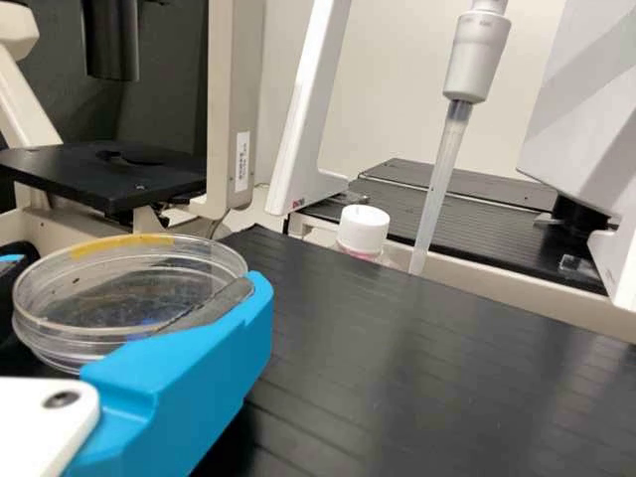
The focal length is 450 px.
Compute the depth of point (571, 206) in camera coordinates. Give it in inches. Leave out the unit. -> 19.6
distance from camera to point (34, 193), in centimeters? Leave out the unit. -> 46.3
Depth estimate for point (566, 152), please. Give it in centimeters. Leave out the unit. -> 46.0
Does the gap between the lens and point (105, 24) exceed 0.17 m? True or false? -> true
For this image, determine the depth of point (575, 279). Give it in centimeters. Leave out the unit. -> 36.2
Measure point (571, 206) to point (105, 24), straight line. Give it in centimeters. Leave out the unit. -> 49.4
